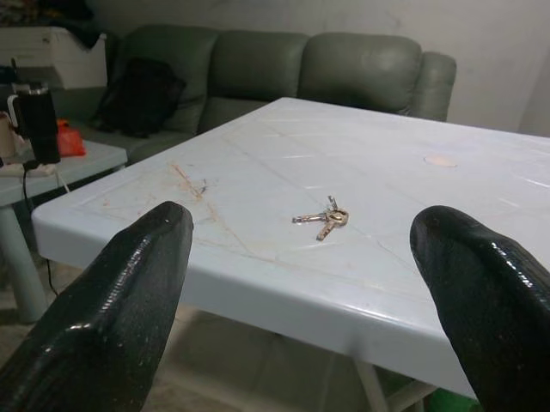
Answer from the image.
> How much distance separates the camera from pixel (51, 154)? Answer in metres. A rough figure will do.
1.09 metres
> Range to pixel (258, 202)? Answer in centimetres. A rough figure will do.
36 centimetres
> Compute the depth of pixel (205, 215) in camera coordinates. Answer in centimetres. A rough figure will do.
32 centimetres
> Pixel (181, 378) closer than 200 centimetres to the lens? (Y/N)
Y
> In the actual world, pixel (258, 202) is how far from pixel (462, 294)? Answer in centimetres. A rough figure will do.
28 centimetres
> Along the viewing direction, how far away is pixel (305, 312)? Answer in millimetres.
231 millimetres
